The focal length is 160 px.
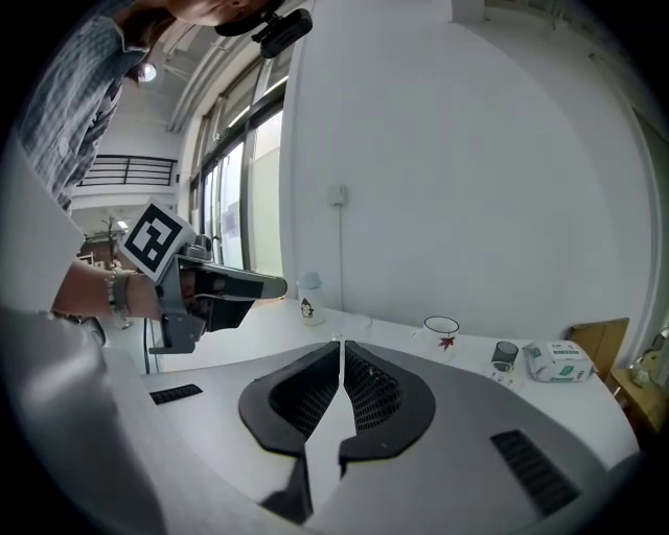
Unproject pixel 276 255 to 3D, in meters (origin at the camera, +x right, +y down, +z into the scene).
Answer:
(-0.567, -0.093, 1.372)

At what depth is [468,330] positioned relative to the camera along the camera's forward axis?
1.573 ft

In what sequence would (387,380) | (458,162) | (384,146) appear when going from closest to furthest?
(387,380) < (458,162) < (384,146)

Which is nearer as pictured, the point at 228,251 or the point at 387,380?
the point at 387,380

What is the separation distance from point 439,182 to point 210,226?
2988 millimetres

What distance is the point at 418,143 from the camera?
0.49 m

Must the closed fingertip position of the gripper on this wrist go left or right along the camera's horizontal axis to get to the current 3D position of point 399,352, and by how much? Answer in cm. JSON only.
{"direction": "right", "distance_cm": 15.6}

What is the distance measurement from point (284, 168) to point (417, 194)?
724 millimetres

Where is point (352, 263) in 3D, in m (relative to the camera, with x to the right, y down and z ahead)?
(0.062, -0.008, 0.705)

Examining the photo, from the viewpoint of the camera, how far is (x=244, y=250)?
1573mm

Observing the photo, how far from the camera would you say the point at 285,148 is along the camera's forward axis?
778 mm

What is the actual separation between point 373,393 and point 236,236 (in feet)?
7.04

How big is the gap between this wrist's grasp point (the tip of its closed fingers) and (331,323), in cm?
46.4

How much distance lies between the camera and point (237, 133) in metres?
1.50

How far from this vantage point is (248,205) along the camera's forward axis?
153.7 cm

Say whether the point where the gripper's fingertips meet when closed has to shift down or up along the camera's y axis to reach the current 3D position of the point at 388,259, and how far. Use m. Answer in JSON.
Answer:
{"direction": "up", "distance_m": 0.077}

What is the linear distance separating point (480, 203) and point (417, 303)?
44.2cm

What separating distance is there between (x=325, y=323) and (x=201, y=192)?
137.77 inches

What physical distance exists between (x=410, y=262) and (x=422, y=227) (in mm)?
142

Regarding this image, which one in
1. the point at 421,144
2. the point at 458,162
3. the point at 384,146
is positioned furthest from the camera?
the point at 384,146

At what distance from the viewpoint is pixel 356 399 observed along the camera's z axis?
8.2cm

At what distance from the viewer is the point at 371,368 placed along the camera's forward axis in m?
0.07

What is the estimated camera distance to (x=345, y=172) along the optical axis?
65.7cm

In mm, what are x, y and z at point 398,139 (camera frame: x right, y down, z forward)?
(244, -516, 520)

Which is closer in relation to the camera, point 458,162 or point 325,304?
point 458,162

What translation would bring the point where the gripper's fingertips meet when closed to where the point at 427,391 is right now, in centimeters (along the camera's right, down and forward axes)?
(4.4, -0.1, -5.6)
